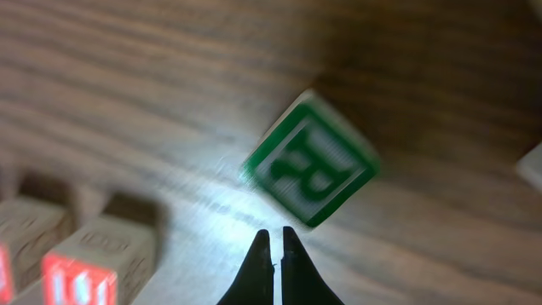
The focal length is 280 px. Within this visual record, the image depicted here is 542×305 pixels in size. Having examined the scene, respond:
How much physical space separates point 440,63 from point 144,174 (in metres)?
0.125

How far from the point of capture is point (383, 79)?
9.8 cm

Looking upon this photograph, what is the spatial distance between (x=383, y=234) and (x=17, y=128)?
0.172m

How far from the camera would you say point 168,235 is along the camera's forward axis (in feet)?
0.429

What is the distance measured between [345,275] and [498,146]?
7.8 cm

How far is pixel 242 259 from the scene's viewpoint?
12.8 centimetres

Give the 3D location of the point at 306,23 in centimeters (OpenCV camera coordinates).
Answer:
(1.2, -4.5, 9.7)

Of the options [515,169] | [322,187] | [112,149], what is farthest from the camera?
[112,149]

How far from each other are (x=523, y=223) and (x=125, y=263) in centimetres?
15.6

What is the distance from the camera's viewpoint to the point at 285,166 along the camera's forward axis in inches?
3.07

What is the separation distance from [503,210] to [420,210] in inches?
1.15

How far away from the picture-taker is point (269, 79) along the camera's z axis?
0.104 m

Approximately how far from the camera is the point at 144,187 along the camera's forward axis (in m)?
0.125

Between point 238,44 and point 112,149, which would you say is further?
point 112,149

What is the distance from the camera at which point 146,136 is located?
0.118 meters

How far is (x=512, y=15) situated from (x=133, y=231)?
16.6 cm

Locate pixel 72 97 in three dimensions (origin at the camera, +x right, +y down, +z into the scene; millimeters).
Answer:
(-86, -24, 118)

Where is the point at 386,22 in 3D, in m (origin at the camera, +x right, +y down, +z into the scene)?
(0.039, -0.044, 0.093)

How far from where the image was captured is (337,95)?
10.2cm

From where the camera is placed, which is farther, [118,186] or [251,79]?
[118,186]

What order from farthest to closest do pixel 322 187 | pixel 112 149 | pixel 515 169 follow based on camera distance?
pixel 112 149 > pixel 515 169 > pixel 322 187

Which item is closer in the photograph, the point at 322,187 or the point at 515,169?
the point at 322,187

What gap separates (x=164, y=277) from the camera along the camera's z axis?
0.139 meters
